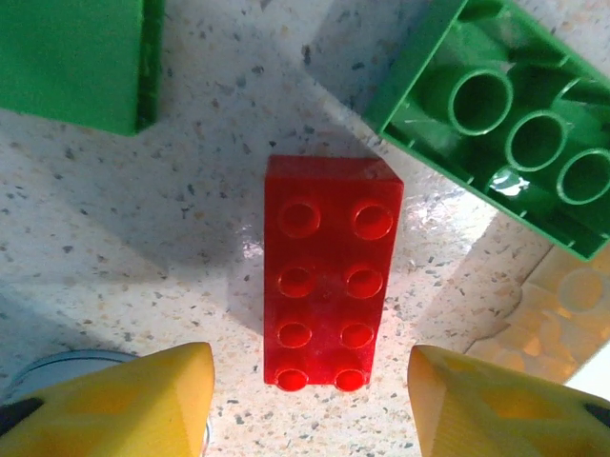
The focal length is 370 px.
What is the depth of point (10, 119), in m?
0.092
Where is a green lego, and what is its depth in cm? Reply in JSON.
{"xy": [488, 99], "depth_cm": 7.8}
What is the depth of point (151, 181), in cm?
10.0
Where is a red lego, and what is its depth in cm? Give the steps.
Position in the image: (331, 208)
Opposite edges: (265, 273), (388, 274)
Apparent span = sqrt((388 - 265)^2 + (274 - 273)^2) = 123 px
Physical span: about 2.9 cm
Depth = focal length * physical span / apparent span = 370 * 2.9 / 123 = 8.7 cm
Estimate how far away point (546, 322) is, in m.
0.109
